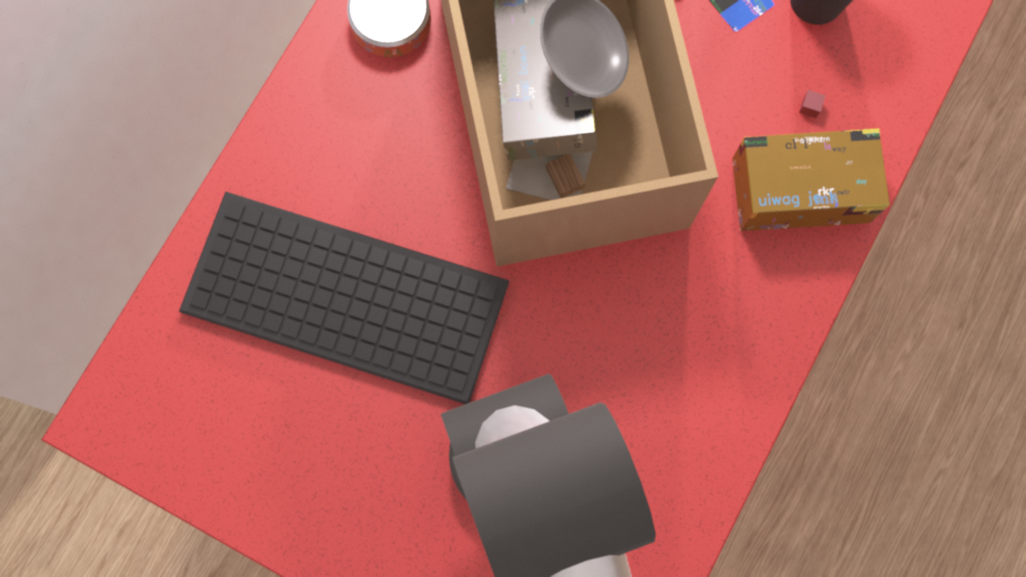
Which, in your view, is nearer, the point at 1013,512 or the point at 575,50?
the point at 575,50

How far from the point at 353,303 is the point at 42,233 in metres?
0.466

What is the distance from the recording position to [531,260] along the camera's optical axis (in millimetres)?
1236

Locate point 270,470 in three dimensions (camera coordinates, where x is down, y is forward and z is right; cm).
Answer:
(17.6, 118.9, -23.5)

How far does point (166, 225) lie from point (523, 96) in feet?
2.580

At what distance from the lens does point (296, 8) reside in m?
1.829

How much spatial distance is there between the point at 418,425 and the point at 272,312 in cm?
18.2

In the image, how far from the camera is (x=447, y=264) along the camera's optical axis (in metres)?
1.221

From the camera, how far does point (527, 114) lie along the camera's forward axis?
117.8cm

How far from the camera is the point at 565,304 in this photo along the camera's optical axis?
122.7cm

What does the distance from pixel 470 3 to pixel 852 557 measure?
101.7 centimetres

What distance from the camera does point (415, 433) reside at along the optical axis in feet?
3.931

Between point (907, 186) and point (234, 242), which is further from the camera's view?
point (907, 186)

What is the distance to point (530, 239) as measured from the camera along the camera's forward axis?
115.6cm

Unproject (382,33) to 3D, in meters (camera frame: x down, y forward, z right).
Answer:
(-0.260, 1.251, -0.133)

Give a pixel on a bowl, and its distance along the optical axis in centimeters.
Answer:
[584,46], 118.4 centimeters

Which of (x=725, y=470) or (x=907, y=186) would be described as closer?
(x=725, y=470)

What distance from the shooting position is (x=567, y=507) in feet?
2.358

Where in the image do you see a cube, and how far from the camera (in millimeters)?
[812,103], 1255 millimeters
